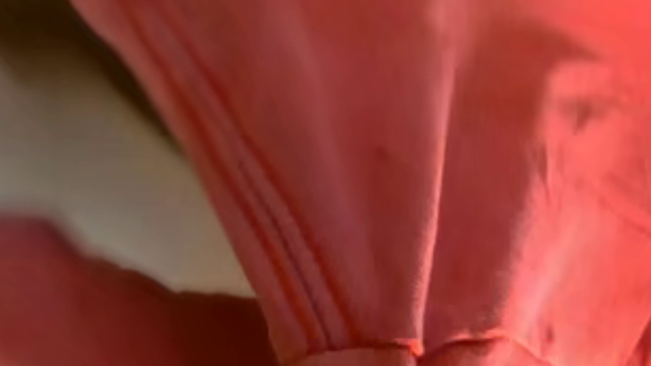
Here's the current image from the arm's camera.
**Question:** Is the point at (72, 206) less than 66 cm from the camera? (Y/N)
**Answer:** Y

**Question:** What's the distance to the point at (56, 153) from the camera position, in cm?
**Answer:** Close to 30.4 cm.

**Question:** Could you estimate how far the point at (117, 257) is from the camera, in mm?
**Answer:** It's about 325 mm away.

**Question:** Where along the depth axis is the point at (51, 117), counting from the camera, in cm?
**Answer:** Estimated at 30.1 cm.

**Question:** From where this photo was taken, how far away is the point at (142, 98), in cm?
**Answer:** I'd say 31.4 cm.

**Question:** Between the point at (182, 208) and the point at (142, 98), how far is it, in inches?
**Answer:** ~2.1 in

